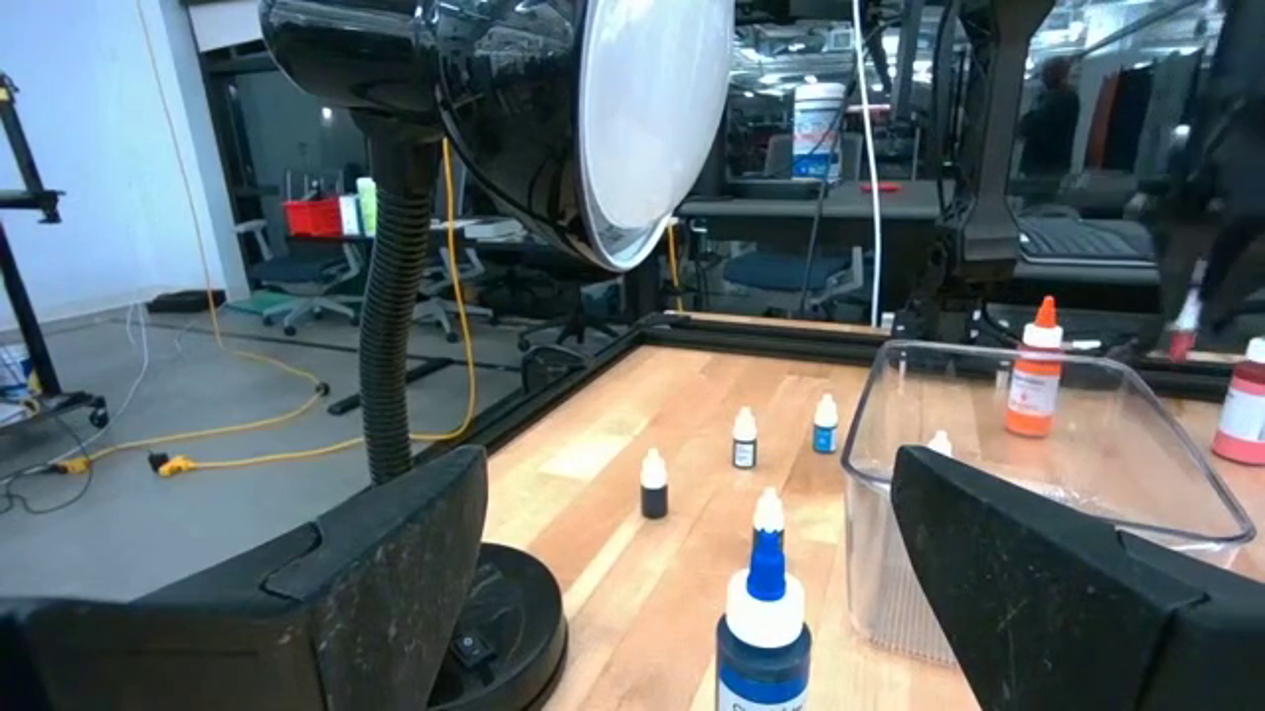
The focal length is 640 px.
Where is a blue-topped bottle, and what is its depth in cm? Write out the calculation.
Location: (761, 631)
Endpoints: (726, 611), (803, 615)
Size in pixels = √((803 − 726)² + (615 − 611)²) = 77 px
True size ≈ 2.6 cm
Distance = focal length × true size ÷ size in pixels = 640 × 2.6 ÷ 77 = 21.6 cm
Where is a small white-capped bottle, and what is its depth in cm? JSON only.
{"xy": [744, 425], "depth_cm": 51.8}
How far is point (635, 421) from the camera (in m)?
0.600
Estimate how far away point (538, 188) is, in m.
0.192
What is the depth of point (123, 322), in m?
3.108
